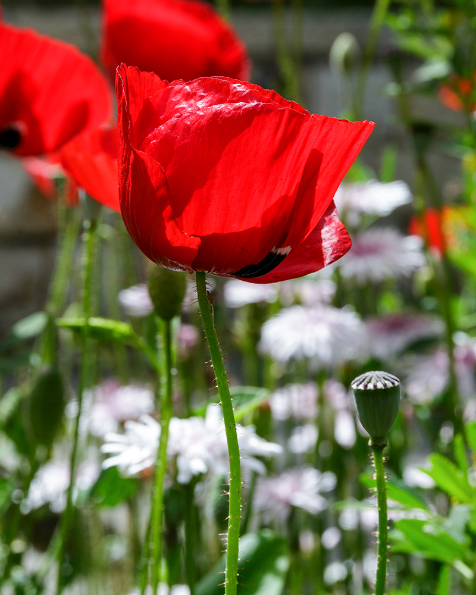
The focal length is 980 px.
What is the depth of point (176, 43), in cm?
42.1
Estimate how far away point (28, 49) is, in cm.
37.4
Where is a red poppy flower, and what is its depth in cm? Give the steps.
Location: (231, 176)
Edge pixels: (120, 131), (345, 231)
Apparent span = sqrt((345 - 120)**2 + (231 - 131)**2) = 246 px
Physical span ~ 5.6 cm
Distance = focal length * physical span / apparent span = 980 * 5.6 / 246 = 22.3 cm
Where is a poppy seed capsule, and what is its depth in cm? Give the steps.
Location: (376, 403)
Edge pixels: (375, 372), (379, 445)
Apparent span = sqrt((379 - 375)**2 + (445 - 372)**2) = 73 px
Physical span ~ 1.7 cm
Distance = focal length * physical span / apparent span = 980 * 1.7 / 73 = 22.8 cm
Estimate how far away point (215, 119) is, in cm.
21.8
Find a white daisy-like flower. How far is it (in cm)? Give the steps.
Location: (185, 446)
Edge pixels: (101, 448), (279, 446)
Apparent span = sqrt((279 - 101)**2 + (448 - 446)**2) = 178 px
Physical span ~ 5.8 cm
Distance = focal length * physical span / apparent span = 980 * 5.8 / 178 = 31.9 cm
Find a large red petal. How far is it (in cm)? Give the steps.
Location: (312, 250)
Edge pixels: (251, 282), (343, 226)
Apparent span = sqrt((343 - 251)**2 + (282 - 226)**2) = 108 px
Physical span ~ 2.6 cm
Distance = focal length * physical span / apparent span = 980 * 2.6 / 108 = 23.6 cm
